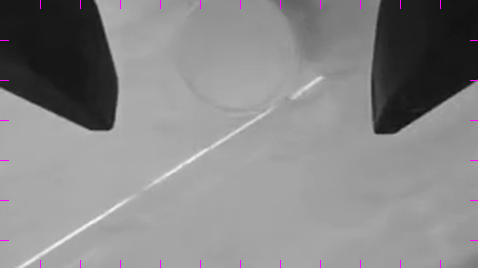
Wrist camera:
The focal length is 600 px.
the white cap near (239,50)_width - 38 millimetres
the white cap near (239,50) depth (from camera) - 184 millimetres
